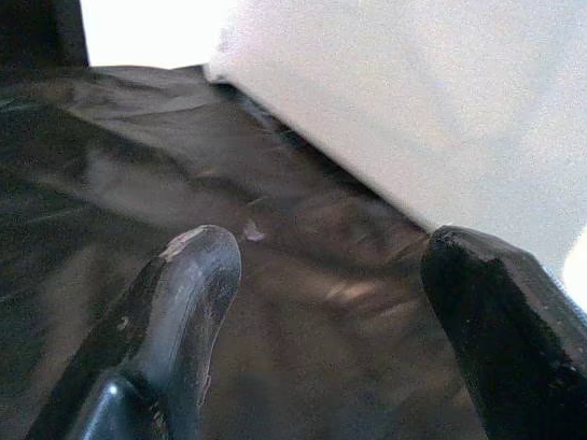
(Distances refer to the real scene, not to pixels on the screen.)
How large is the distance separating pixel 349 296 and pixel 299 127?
0.634ft

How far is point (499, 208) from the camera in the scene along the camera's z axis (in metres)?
0.255

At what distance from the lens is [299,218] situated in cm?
34.0

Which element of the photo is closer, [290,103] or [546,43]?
[546,43]

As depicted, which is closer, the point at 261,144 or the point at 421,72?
the point at 421,72

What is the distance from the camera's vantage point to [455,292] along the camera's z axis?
0.284 feet

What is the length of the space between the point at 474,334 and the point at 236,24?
0.485 metres

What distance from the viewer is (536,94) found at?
0.225 m

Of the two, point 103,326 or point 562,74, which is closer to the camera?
point 103,326

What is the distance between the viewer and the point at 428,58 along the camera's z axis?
0.911 feet

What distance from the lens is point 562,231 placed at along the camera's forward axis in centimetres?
23.0

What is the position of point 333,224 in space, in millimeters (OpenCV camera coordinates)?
(30, 3, 335)

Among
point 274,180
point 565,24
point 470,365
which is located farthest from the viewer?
point 274,180

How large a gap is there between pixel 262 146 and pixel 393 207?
0.145 meters

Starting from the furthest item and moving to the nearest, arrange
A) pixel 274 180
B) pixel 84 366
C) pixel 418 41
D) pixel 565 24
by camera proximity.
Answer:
pixel 274 180, pixel 418 41, pixel 565 24, pixel 84 366

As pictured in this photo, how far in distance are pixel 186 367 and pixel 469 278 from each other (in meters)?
0.052

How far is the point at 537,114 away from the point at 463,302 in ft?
0.610

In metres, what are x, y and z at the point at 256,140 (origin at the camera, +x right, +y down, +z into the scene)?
(-0.037, -0.080, 0.440)

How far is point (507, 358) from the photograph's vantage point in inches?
2.71

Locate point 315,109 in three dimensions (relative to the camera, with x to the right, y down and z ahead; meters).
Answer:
(0.019, -0.098, 0.386)

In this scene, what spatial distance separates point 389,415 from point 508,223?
129mm

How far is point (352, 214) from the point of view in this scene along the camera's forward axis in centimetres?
34.4

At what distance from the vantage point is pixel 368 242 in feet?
1.049
